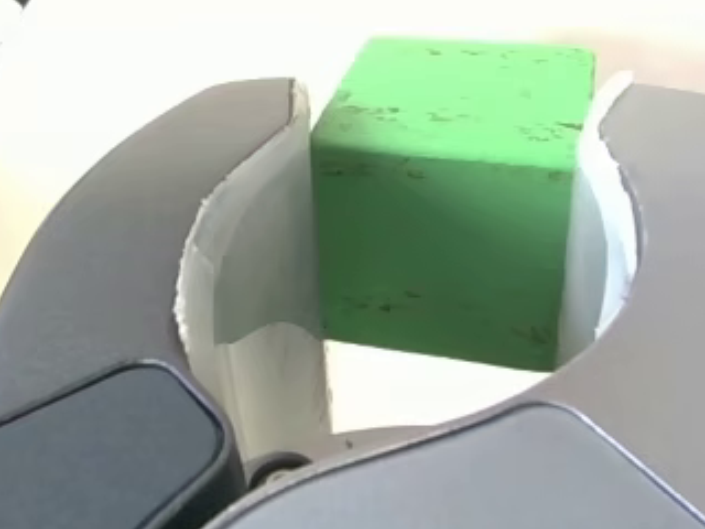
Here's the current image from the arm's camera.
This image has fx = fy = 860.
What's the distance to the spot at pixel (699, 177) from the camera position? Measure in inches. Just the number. 3.3
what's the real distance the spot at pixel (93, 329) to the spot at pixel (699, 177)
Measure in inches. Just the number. 2.3
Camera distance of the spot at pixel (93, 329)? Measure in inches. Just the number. 3.0
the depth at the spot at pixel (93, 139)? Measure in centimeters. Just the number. 25.7
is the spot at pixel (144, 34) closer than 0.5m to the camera yep
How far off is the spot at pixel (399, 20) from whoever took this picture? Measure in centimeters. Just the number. 20.8
